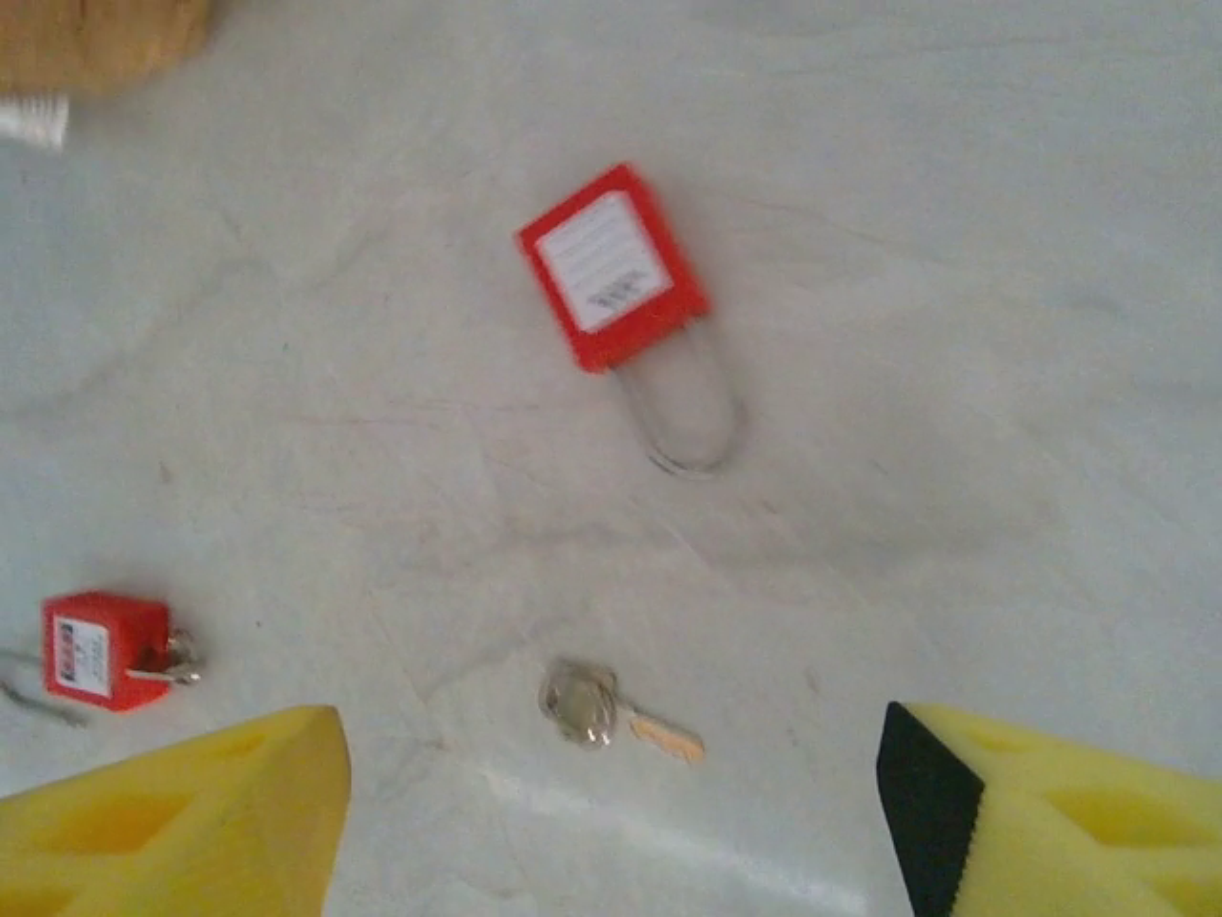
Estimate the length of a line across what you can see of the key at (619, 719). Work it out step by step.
Actual size ≈ 5.3 cm
Edges: (544, 682), (698, 759)
Size in pixels = sqrt((698 - 544)^2 + (759 - 682)^2) = 172 px
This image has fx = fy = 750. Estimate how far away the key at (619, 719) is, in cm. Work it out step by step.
Depth = focal length * actual size / size in pixels = 750 * 5.3 / 172 = 23.1 cm
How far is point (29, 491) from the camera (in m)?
0.32
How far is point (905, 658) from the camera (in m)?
0.20
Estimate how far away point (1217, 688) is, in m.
0.18
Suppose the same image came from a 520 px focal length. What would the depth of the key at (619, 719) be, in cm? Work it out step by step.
Depth = focal length * actual size / size in pixels = 520 * 5.3 / 172 = 16.0 cm
